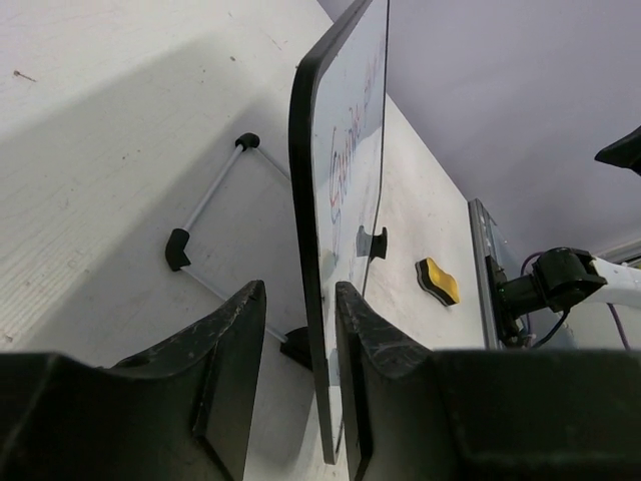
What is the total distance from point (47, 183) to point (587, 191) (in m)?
0.972

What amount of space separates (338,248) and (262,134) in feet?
0.747

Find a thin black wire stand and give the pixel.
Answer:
[211, 188]

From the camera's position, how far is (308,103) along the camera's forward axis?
95 millimetres

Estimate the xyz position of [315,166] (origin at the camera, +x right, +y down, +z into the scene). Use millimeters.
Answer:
(1, -21, 105)

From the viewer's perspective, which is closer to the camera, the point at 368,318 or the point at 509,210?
the point at 368,318

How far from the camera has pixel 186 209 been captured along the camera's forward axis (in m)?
0.253

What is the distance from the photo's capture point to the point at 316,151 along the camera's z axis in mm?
105

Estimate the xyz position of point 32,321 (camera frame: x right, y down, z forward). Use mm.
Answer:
(-118, 32, 163)

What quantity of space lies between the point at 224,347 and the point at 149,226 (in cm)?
16.5

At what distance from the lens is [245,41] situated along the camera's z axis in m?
0.411

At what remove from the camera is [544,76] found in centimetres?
71.3

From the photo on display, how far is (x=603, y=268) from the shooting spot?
61.3 centimetres

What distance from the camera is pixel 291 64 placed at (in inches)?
18.70

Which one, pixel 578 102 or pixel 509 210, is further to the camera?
pixel 509 210

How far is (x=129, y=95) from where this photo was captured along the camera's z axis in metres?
0.257

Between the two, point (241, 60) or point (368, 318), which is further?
point (241, 60)

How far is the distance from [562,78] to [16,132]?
32.74 inches
